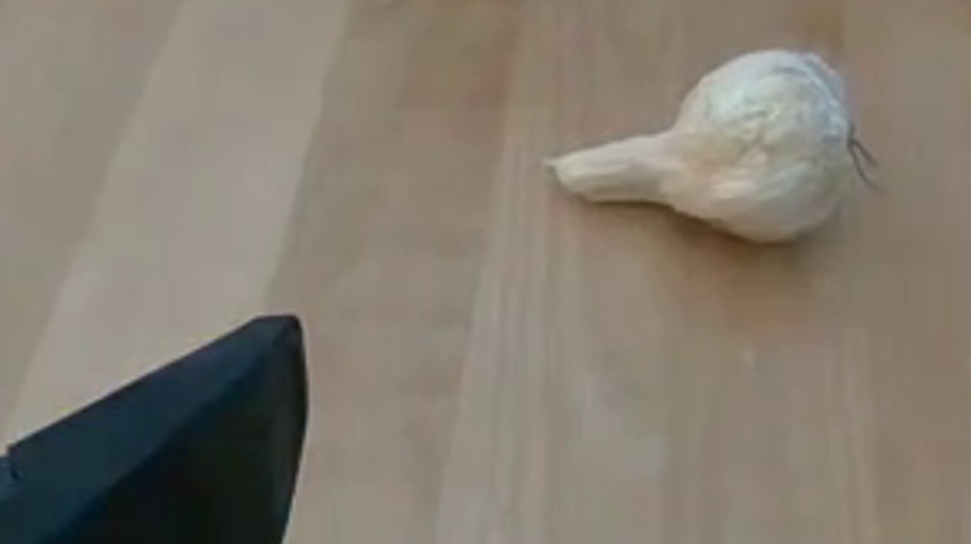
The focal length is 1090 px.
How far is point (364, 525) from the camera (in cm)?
22.3
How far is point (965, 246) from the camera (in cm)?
27.5
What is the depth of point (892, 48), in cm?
31.4
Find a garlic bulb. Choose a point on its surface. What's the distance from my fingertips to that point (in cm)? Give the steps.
Where the fingertips would meet: at (647, 385), depth ≈ 11.0 cm
Garlic bulb: at (744, 142), depth ≈ 24.4 cm
Forward = object depth − fingertip depth = 24.4 − 11.0 = 13.4 cm
Right of the fingertips ≈ 3.4 cm
Down from the fingertips ≈ -3.1 cm
Straight-line distance = √(forward² + right² + down²) = √(13.4² + 3.4² + (-3.1)²) = 14.2 cm
